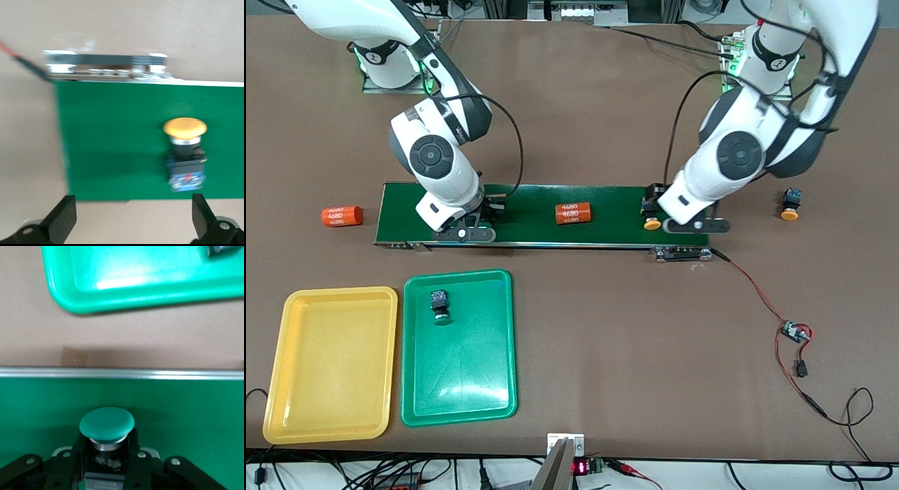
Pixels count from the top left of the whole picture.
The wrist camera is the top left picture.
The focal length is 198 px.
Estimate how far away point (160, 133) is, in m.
0.221
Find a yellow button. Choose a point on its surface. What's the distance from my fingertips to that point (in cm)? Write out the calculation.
Where the fingertips would meet: at (135, 198), depth ≈ 16.4 cm
Yellow button: at (186, 127), depth ≈ 20.6 cm
Forward = object depth - fingertip depth = 20.6 - 16.4 = 4.2 cm
Right of the fingertips ≈ 5.1 cm
Down from the fingertips ≈ -5.9 cm
Distance = sqrt(forward^2 + right^2 + down^2) = sqrt(4.2^2 + 5.1^2 + (-5.9)^2) = 8.9 cm
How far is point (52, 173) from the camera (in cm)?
31.0
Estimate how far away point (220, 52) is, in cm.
26.1
